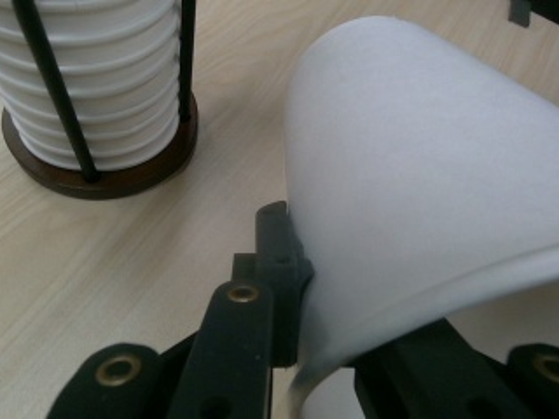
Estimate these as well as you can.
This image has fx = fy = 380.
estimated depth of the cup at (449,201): 0.068 metres
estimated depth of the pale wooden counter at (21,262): 0.176 metres
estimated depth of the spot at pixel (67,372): 0.159 metres
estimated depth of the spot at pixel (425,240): 0.067 metres
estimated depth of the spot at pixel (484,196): 0.066 metres
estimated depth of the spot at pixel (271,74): 0.275 metres
